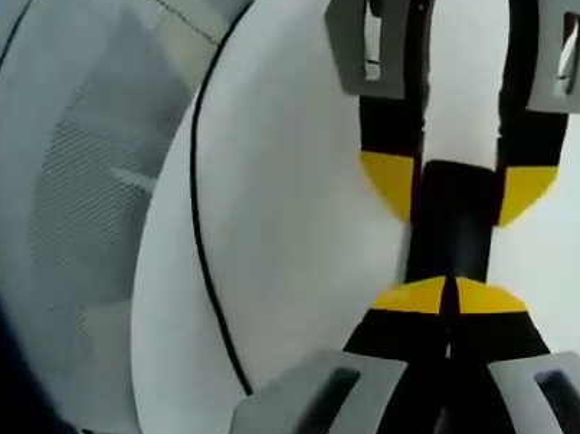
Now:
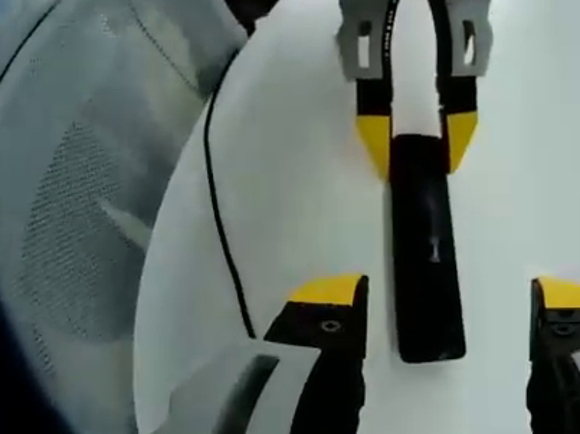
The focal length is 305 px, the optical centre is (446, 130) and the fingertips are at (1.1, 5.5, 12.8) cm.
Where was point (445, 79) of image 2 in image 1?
[515, 106]
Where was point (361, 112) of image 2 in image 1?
[367, 147]
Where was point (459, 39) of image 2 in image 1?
[552, 45]
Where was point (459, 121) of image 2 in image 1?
[528, 174]
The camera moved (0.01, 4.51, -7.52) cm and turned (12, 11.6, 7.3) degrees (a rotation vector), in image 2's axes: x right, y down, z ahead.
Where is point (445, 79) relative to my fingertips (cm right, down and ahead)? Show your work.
In image 1: (515, 106)
Lens distortion: small
Corrected for the turn = (515, 106) rotated by (-12, -11.6, -7.3) degrees = (453, 165)
Parallax in y = 165 - 79 = 86 px
Pixels from centre = 165 - 130 = 35 px
Depth = (focal length * move down - pixels from centre * move ahead) / parallax = (305 * 4.51 - 35 * (-7.52)) / 86 = (1375.55 - (-263.2)) / 86 = 1638.75 / 86 = 19.1 cm
Right of the camera = (x - centre x) * depth / focal length = (445 - 446) * 19.1 / 305 = -0.1 cm
Down from the camera = (y - centre y) * depth / focal length = (79 - 130) * 19.1 / 305 = -3.2 cm
Offset = (right, down, depth) - fingertips = (-0.1, -3.2, 19.1) - (1.1, 5.5, 12.8) = (-1.2, -8.7, 6.3) cm
Would closing now pinch that exact spot? no
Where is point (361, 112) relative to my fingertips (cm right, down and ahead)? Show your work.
In image 1: (367, 147)
Lens distortion: small
Corrected for the turn = (367, 147) rotated by (-12, -11.6, -7.3) degrees = (299, 232)
Parallax in y = 232 - 112 = 120 px
Pixels from centre = 232 - 130 = 102 px
Depth = (focal length * move down - pixels from centre * move ahead) / parallax = (305 * 4.51 - 102 * (-7.52)) / 120 = (1375.55 - (-767.04)) / 120 = 2142.59 / 120 = 17.9 cm
Right of the camera = (x - centre x) * depth / focal length = (361 - 446) * 17.9 / 305 = -5.0 cm
Down from the camera = (y - centre y) * depth / focal length = (112 - 130) * 17.9 / 305 = -1.1 cm
Offset = (right, down, depth) - fingertips = (-5.0, -1.1, 17.9) - (1.1, 5.5, 12.8) = (-6.1, -6.6, 5.1) cm
Would closing now pinch that exact spot? no
